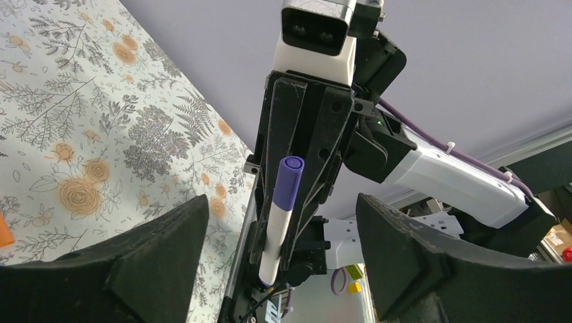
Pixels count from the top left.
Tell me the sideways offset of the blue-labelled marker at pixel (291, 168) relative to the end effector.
0.004 m to the right
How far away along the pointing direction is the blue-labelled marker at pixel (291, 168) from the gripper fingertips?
0.009 m
